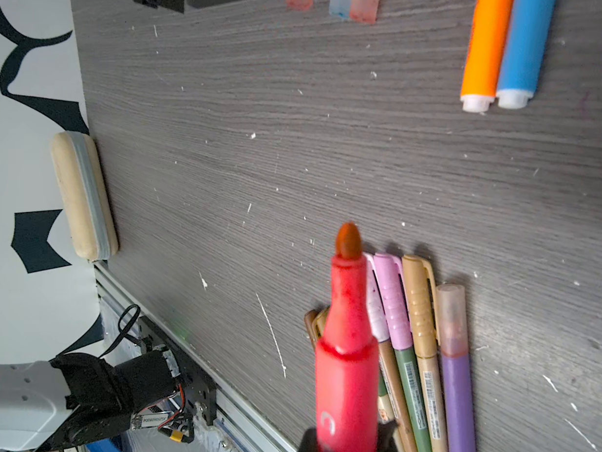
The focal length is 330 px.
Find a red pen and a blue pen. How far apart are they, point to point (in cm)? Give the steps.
Red pen: at (345, 352), depth ≈ 7.0 cm
Blue pen: at (514, 94), depth ≈ 13.9 cm
Gap in the image plane ≈ 11.0 cm
Depth gap = 13.9 - 7.0 = 6.9 cm
Total distance = √(gap in the image plane² + depth gap²) = √(11.0² + 6.9²) = 13.0 cm
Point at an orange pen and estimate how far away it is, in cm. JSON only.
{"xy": [481, 31], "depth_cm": 14.3}
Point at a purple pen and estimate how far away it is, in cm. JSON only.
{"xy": [452, 313], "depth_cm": 17.7}
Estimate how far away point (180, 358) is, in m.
0.435
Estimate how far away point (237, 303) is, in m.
0.335
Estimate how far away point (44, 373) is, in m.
0.323
